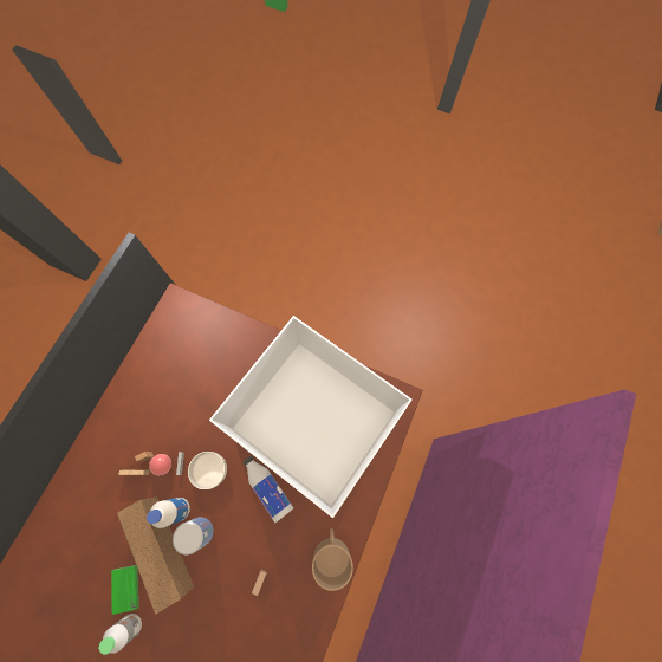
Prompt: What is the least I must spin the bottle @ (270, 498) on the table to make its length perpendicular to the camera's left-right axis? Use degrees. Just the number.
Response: 39

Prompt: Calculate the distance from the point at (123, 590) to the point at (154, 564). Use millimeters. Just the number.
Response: 160

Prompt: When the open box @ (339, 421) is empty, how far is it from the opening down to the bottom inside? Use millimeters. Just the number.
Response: 238

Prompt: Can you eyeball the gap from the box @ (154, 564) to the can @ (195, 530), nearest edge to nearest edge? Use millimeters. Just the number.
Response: 28

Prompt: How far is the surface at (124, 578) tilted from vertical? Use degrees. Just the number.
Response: 90

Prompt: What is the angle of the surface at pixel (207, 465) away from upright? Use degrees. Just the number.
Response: 90

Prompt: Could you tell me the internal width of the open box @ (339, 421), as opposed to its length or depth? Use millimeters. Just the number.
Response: 315

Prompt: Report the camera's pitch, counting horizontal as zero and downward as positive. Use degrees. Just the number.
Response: 72

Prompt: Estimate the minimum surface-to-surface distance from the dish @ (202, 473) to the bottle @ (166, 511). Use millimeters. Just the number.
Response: 48

